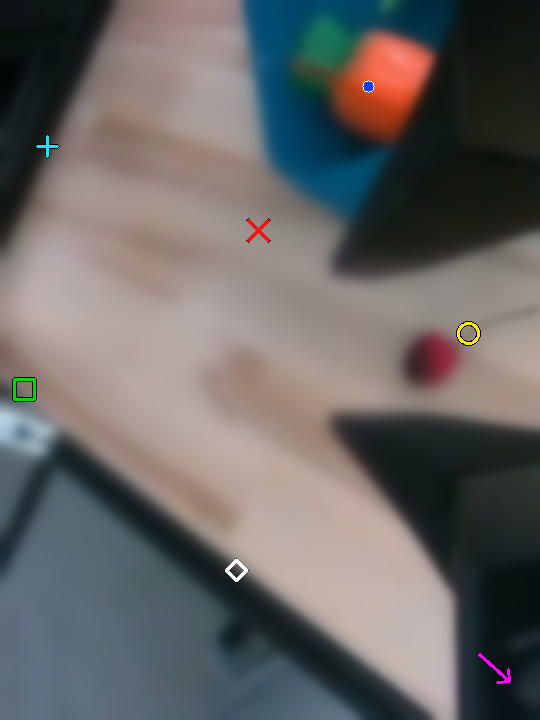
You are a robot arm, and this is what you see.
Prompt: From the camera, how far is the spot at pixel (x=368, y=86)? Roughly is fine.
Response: 20 cm.

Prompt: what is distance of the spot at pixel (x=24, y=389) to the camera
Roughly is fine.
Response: 31 cm.

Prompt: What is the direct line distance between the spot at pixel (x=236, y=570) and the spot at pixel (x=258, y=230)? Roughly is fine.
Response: 17 cm.

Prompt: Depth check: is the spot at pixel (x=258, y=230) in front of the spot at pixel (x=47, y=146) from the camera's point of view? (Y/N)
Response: Y.

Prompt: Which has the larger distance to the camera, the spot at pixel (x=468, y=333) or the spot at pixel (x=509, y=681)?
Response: The spot at pixel (x=468, y=333).

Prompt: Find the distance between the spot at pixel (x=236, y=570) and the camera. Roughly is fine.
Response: 23 cm.

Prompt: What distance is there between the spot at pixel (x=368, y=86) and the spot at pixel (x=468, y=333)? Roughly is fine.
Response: 11 cm.

